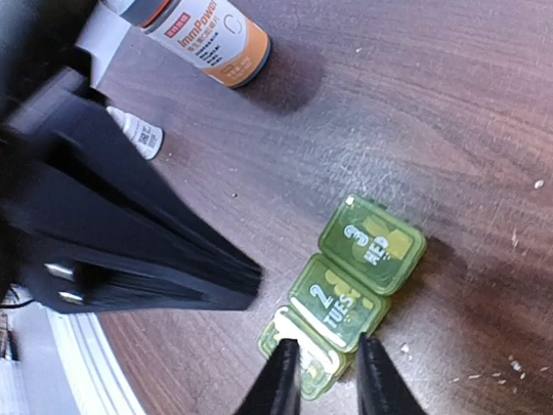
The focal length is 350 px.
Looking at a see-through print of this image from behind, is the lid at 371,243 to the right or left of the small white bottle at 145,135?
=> left
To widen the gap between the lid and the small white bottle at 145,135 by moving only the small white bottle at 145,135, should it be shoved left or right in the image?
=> left
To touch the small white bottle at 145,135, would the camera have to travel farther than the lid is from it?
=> yes
